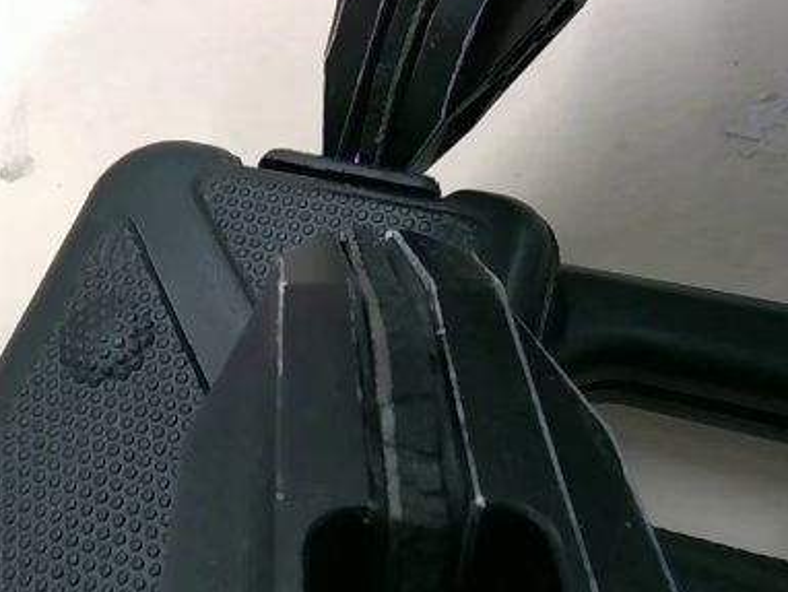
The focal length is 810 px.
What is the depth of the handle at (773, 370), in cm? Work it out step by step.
True size: about 1.8 cm
Opposite edges: (761, 434), (787, 305)
Size in the image = sqrt((787 - 761)^2 + (434 - 305)^2) = 132 px
Depth = focal length * true size / size in the image = 810 * 1.8 / 132 = 11.0 cm
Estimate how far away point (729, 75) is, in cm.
16.0
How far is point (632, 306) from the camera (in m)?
0.112
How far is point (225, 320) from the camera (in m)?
0.103
